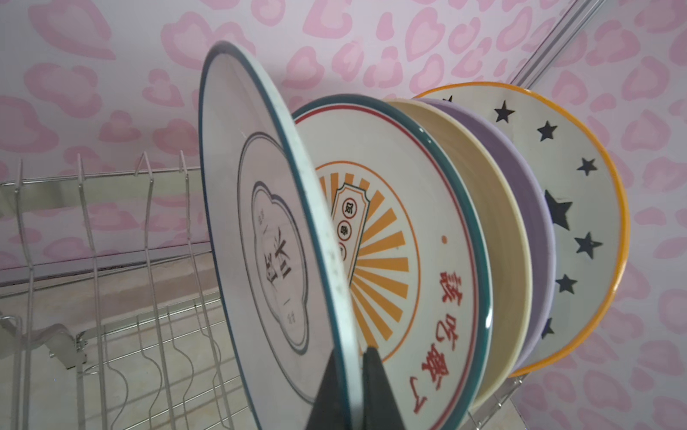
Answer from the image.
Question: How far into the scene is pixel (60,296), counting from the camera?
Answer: 46.1 cm.

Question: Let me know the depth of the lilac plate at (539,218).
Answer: 14.5 cm.

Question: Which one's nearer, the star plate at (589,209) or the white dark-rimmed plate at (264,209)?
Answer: The white dark-rimmed plate.

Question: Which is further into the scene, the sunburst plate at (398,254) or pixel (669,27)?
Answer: Pixel (669,27).

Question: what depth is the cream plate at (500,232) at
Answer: 14.1 cm.

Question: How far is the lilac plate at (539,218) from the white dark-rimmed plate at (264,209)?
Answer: 14.0 cm.

